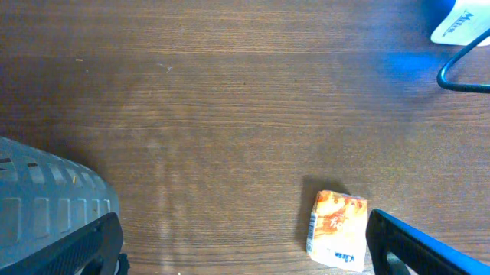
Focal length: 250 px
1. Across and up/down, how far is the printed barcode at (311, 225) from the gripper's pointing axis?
7 cm right / 14 cm down
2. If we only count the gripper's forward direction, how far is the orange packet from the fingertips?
approximately 12 cm
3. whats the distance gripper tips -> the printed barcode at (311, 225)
approximately 20 cm
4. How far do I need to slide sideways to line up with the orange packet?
10 cm right
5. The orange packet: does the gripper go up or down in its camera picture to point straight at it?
down
